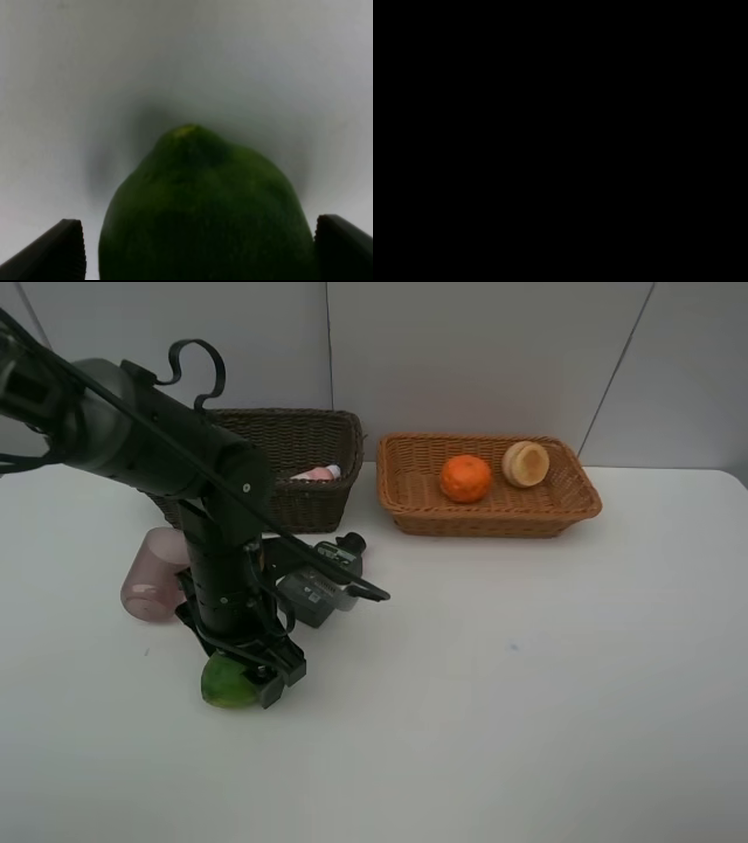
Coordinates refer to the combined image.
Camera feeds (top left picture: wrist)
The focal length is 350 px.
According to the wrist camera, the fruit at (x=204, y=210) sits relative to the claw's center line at 2.4 cm up.
